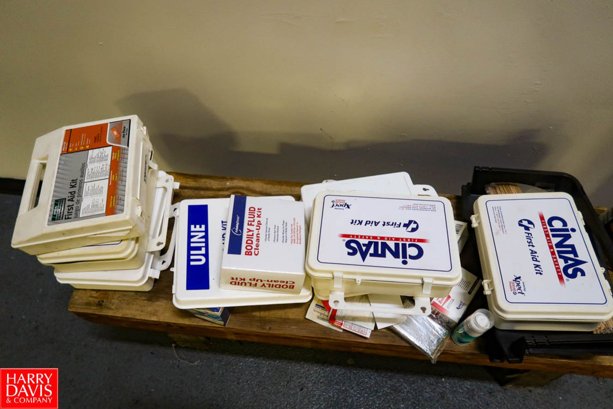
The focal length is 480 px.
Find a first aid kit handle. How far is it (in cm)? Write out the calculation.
Location: (413, 311)
Endpoints: (329, 301), (430, 310)
Apparent span = √((430 − 329)² + (310 − 301)²) = 101 px
Actual span ≈ 17.1 cm
Depth = focal length × actual span / apparent span = 480 × 17.1 / 101 = 81.3 cm
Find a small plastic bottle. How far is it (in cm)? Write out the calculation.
Location: (472, 327)
Endpoints: (453, 341), (491, 313)
Apparent span = √((491 − 453)² + (341 − 313)²) = 47 px
Actual span ≈ 7.8 cm
Depth = focal length × actual span / apparent span = 480 × 7.8 / 47 = 79.7 cm
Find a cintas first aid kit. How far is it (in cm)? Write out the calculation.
Location: (382, 248)
Endpoints: (308, 243), (458, 252)
Apparent span = √((458 − 308)² + (252 − 243)²) = 150 px
Actual span ≈ 25.0 cm
Depth = focal length × actual span / apparent span = 480 × 25.0 / 150 = 80.0 cm
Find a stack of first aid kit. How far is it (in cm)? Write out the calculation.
Location: (97, 204)
Endpoints: (89, 122), (103, 288)
Apparent span = √((103 − 89)² + (288 − 122)²) = 167 px
Actual span ≈ 29.4 cm
Depth = focal length × actual span / apparent span = 480 × 29.4 / 167 = 84.5 cm
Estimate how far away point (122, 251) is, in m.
0.842
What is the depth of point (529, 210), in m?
0.876
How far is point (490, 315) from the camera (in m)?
0.816
